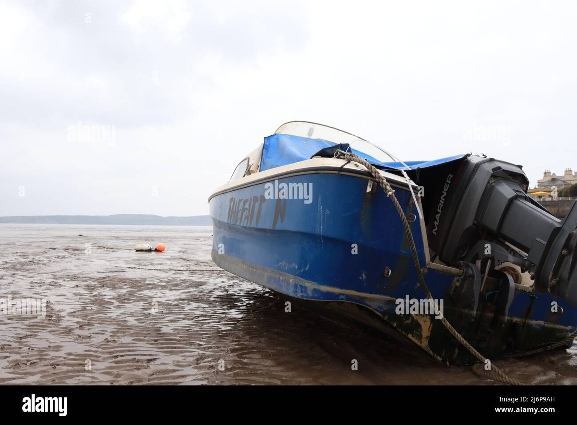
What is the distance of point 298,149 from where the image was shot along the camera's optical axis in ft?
14.5

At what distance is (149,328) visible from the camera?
162 inches

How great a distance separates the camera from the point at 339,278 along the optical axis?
2.78 meters

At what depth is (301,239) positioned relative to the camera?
10.1 ft

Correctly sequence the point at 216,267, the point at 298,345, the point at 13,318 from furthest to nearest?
the point at 216,267
the point at 13,318
the point at 298,345

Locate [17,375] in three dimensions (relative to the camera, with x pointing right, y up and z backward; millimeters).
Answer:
(-1995, -1203, -2748)

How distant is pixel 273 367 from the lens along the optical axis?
307 centimetres

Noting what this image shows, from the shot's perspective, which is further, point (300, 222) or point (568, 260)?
point (300, 222)

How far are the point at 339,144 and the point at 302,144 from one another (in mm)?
1752

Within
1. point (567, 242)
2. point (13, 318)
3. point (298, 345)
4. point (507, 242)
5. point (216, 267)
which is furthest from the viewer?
point (216, 267)

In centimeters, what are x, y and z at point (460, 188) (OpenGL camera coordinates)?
(151, 21, -329)

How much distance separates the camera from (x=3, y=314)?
454 centimetres

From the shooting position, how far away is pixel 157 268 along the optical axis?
30.5ft

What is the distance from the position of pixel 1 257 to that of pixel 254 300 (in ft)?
30.9

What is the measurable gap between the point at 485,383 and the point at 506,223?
1255 mm

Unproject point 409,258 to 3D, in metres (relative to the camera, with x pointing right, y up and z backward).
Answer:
(0.93, -0.35, -2.87)

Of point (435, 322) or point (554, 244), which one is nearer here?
point (554, 244)

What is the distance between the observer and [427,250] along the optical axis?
9.46 feet

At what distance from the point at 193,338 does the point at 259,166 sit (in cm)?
211

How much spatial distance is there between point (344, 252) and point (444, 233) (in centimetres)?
120

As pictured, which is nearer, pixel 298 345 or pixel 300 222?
pixel 300 222

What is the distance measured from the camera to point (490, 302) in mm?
3156

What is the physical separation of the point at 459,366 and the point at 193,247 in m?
15.4
